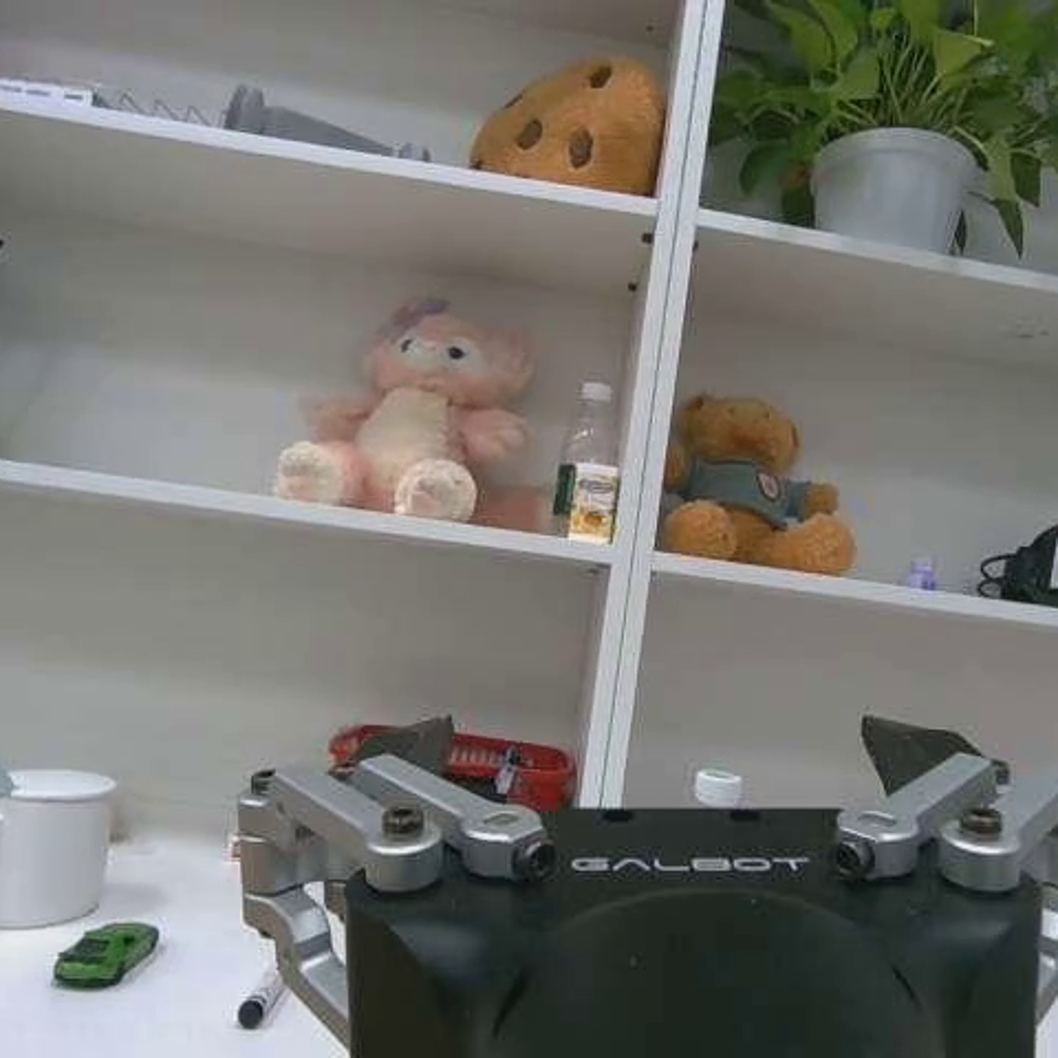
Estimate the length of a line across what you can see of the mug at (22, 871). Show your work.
Physical span ≈ 11.1 cm
Edge pixels: (13, 928), (40, 769)
Span in the image = √((40 - 13)² + (928 - 769)²) = 161 px
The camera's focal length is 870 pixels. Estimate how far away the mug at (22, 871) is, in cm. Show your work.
Distance = focal length × physical span / span in the image = 870 × 11.1 / 161 = 60.0 cm
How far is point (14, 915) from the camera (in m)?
0.602
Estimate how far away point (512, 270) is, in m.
1.011
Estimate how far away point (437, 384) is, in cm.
92.7
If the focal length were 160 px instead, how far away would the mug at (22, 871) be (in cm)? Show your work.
Distance = focal length × physical span / span in the image = 160 × 11.1 / 161 = 11.0 cm
